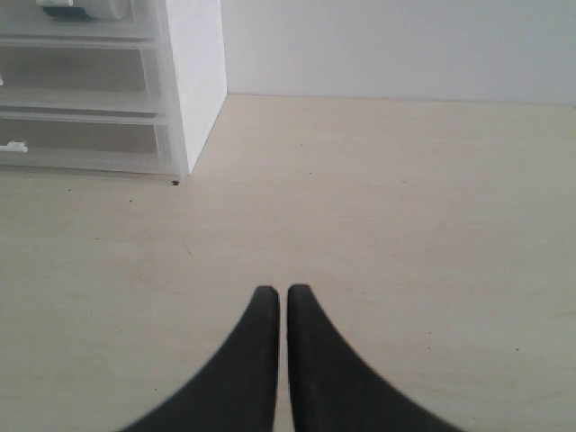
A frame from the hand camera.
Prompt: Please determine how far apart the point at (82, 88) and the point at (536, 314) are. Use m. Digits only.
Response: 0.442

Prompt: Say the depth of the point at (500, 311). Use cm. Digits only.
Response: 33.8

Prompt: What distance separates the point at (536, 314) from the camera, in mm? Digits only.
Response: 336

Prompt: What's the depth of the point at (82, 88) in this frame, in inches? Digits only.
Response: 17.0

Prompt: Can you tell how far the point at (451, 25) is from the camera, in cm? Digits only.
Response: 59.2

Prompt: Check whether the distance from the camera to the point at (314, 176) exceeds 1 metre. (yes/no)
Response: No.

